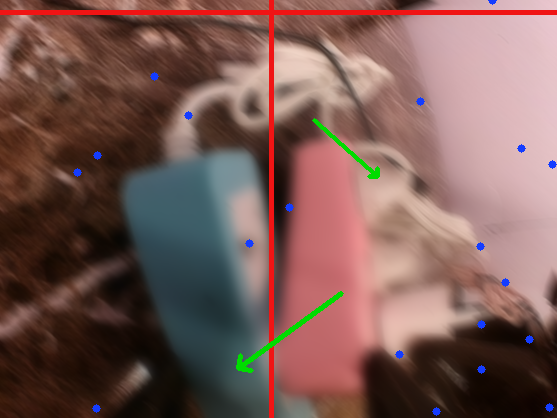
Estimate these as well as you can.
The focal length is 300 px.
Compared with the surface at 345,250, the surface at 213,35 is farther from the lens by 4.5cm.
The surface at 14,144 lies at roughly 8.1cm from the camera.
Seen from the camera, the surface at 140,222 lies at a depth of 8.0cm.
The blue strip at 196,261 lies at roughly 8.0cm from the camera.
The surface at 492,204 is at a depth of 55.3cm.
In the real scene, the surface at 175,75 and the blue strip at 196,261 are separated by 10.4cm, point to point.
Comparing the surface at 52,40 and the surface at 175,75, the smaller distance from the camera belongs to the surface at 52,40.
